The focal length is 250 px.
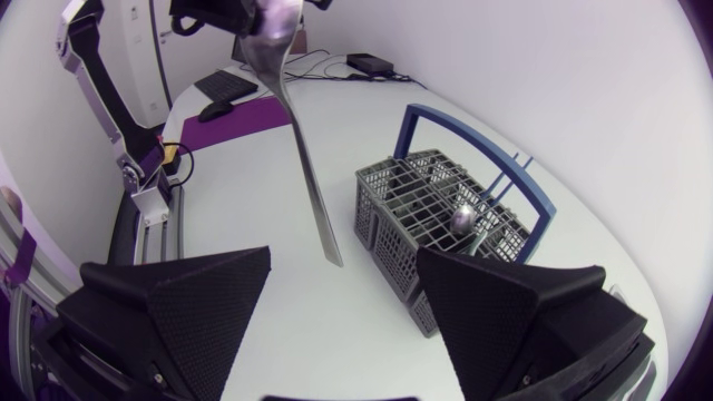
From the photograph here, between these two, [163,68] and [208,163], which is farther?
[163,68]

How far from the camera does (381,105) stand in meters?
0.783

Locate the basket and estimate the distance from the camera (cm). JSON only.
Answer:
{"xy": [429, 224], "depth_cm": 27.1}

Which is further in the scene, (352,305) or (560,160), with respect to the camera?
(560,160)

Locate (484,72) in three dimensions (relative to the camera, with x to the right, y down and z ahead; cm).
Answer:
(44.7, -37.3, 67.5)

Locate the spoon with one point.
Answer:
[303, 150]

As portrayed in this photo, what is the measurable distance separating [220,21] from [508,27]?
790mm

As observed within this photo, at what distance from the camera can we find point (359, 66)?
42.05 inches

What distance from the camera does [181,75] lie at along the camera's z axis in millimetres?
2040

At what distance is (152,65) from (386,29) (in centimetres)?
235.6

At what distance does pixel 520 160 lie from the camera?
585 mm

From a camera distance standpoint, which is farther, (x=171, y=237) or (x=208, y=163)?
(x=208, y=163)

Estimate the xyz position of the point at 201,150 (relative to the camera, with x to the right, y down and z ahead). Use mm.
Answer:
(-376, -95, 575)

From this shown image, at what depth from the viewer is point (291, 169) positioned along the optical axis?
0.521 metres

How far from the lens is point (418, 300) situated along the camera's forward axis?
26.9 cm

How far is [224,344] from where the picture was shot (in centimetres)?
6.1

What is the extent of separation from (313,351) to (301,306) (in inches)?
2.54

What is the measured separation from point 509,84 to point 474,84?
0.145 meters

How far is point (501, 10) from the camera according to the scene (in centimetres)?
50.4
